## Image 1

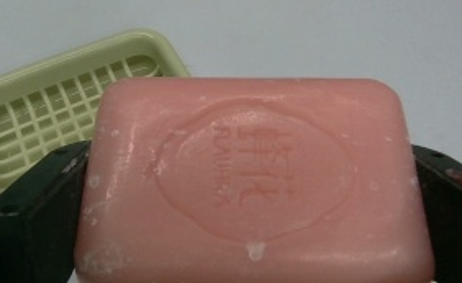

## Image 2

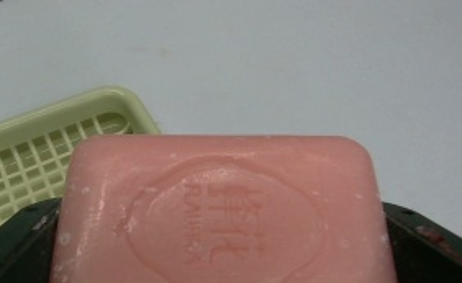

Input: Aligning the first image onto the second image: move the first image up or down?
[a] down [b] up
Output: [a] down
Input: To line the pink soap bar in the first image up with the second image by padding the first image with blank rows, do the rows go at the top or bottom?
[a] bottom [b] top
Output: [b] top
